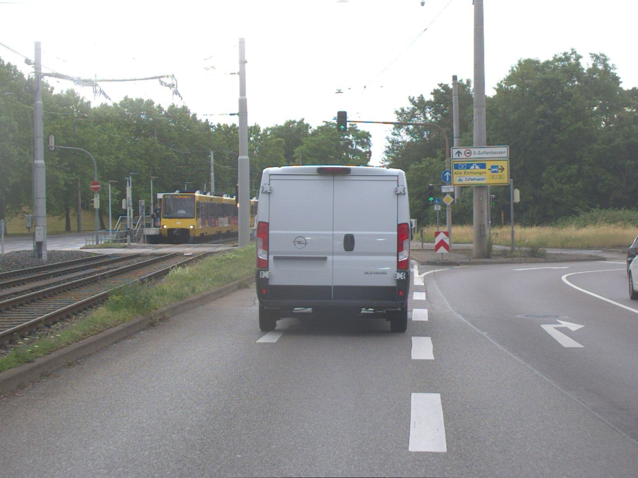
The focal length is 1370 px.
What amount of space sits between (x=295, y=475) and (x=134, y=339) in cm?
934

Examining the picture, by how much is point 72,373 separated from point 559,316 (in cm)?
1082

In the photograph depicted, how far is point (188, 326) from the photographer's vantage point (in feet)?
64.5

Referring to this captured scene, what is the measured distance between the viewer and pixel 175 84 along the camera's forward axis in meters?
50.8

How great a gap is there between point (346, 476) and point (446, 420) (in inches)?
96.3

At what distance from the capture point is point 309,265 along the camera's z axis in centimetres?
1723

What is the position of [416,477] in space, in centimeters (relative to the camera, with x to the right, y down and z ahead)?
(59, 142, 819)

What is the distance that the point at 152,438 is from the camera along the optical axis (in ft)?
31.1

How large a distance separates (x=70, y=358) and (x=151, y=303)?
231 inches

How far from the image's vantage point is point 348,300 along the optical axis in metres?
17.2

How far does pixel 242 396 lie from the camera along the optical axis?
38.6 feet

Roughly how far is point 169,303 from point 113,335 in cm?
529

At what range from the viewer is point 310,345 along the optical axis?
17.0m

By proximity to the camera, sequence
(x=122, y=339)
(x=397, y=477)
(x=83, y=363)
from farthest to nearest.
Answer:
(x=122, y=339) > (x=83, y=363) > (x=397, y=477)

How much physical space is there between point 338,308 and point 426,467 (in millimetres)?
8690

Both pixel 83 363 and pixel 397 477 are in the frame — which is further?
pixel 83 363

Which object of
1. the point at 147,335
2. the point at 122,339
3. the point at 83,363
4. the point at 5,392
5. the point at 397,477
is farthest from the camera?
the point at 147,335

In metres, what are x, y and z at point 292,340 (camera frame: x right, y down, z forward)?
(-0.34, 1.29, 17.49)

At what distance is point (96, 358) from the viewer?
1487 cm

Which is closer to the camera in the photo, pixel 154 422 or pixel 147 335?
pixel 154 422

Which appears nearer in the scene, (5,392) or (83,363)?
(5,392)

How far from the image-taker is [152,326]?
1844cm

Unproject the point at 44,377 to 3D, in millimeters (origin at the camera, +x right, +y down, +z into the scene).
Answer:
(-2525, 1268, 12606)
